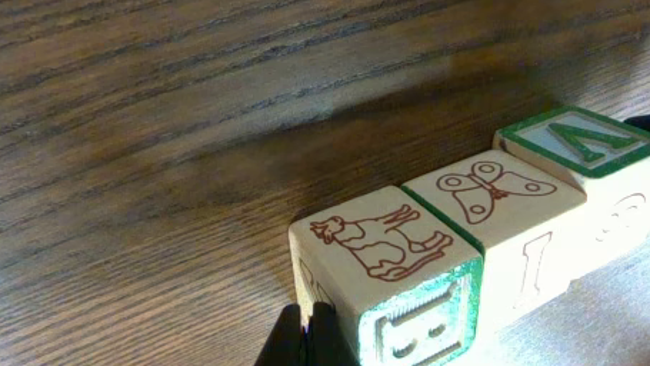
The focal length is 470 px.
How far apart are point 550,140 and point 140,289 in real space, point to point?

10.3 centimetres

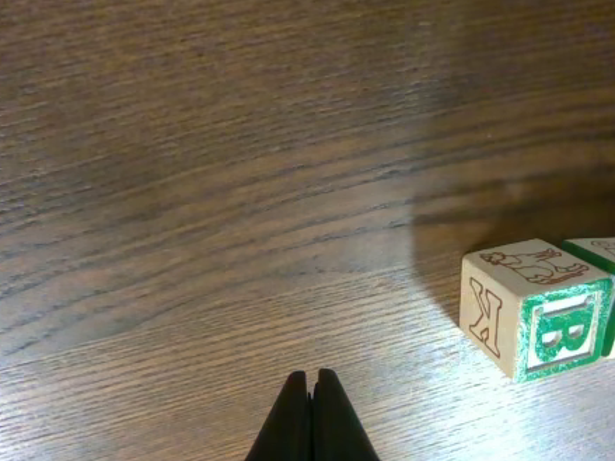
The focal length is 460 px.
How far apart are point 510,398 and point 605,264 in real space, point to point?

6.9 centimetres

